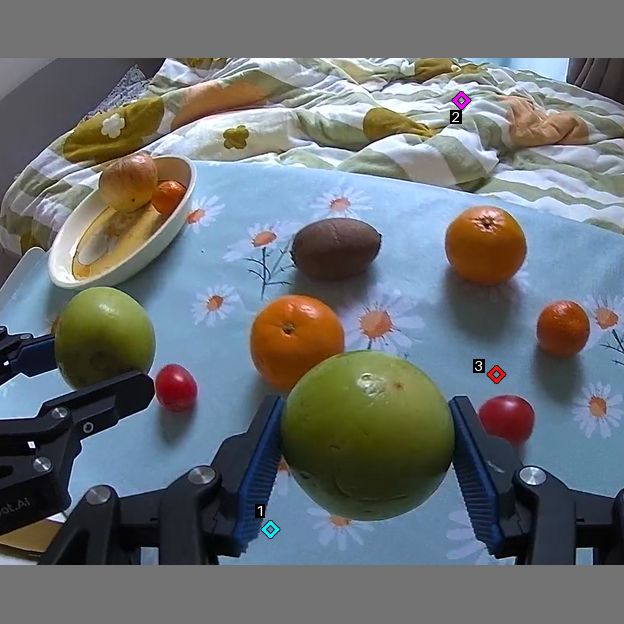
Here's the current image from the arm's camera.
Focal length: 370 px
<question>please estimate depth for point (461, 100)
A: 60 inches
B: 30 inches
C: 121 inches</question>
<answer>B</answer>
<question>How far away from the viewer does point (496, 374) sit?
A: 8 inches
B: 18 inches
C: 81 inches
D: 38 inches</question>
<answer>A</answer>
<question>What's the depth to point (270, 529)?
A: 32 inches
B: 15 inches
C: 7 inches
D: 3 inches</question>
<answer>C</answer>
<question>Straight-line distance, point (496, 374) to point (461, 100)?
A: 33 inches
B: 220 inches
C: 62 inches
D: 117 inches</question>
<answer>A</answer>
